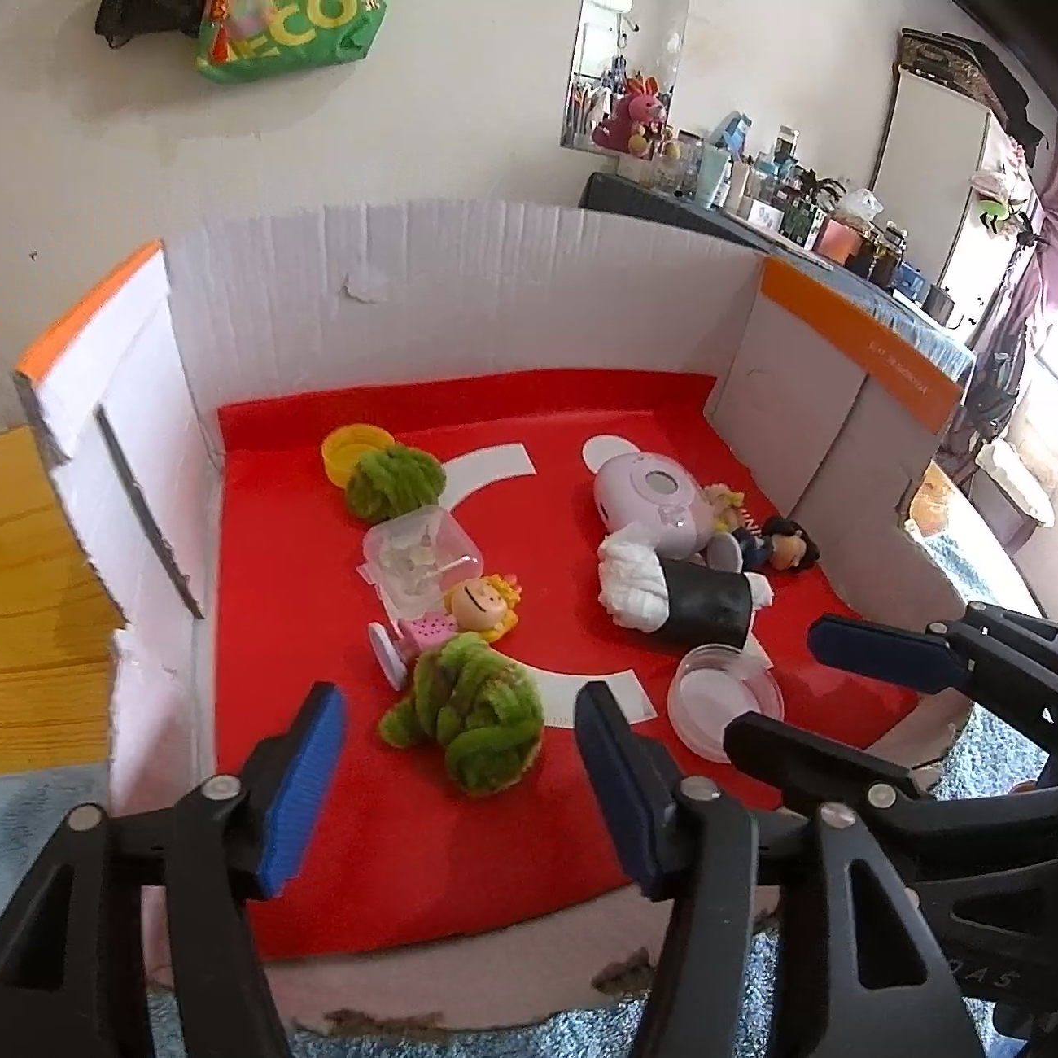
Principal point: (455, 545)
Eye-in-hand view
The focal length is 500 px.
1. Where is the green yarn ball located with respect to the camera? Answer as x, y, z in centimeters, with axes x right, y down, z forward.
[0.3, 3.9, 11.8]
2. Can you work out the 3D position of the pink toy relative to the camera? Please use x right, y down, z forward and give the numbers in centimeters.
[7.4, -2.4, 17.9]
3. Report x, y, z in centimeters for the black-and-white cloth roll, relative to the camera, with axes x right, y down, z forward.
[7.3, 1.2, 15.5]
